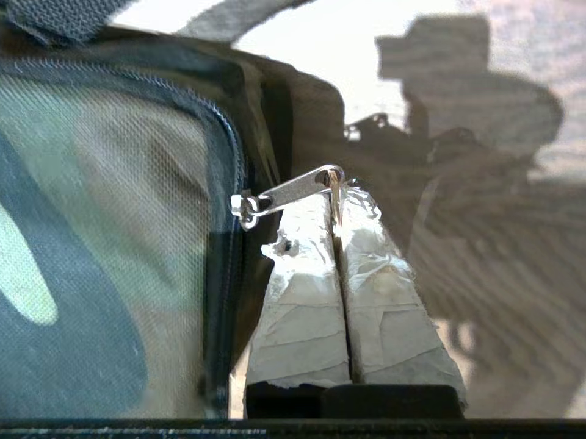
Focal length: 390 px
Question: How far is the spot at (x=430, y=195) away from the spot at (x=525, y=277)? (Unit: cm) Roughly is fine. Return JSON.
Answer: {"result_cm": 10}

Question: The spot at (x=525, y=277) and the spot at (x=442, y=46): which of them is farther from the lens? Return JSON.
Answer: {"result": "spot at (x=525, y=277)"}

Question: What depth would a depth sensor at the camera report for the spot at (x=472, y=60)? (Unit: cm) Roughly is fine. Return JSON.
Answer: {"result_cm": 25}

